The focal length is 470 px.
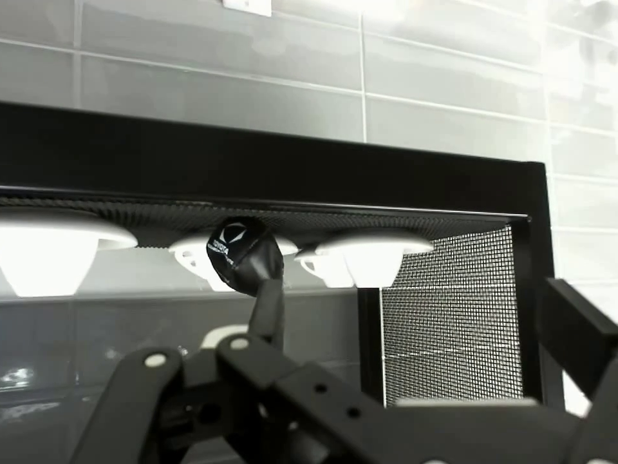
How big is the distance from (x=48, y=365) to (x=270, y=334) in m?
0.51

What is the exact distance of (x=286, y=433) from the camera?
0.10 m

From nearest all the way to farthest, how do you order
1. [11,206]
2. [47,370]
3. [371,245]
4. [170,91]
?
[11,206] < [371,245] < [47,370] < [170,91]

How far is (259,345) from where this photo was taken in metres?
0.11

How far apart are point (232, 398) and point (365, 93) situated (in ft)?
2.21

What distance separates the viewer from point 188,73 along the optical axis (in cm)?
63.0

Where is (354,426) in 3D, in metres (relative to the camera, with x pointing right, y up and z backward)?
(0.008, -0.033, -0.080)

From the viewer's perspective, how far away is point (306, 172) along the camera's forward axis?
0.32 m

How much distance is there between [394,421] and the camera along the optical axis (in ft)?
0.27

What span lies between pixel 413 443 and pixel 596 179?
100.6 cm

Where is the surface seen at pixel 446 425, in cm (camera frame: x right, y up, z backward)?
(2.6, -3.7, -8.9)

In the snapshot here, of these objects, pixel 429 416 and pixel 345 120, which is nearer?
pixel 429 416

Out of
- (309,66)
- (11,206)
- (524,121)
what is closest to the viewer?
(11,206)

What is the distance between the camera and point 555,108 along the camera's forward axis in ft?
2.90

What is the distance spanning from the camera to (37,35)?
0.57 meters

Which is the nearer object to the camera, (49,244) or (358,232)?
(49,244)

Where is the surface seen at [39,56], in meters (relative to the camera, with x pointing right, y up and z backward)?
(-0.315, 0.205, -0.565)

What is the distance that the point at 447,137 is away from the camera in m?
0.78

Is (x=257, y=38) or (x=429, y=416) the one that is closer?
(x=429, y=416)

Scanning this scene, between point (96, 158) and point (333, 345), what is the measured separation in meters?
0.47

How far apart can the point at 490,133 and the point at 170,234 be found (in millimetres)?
620

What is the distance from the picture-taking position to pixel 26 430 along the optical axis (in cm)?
52.4

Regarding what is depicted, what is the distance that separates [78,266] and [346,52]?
0.55 metres
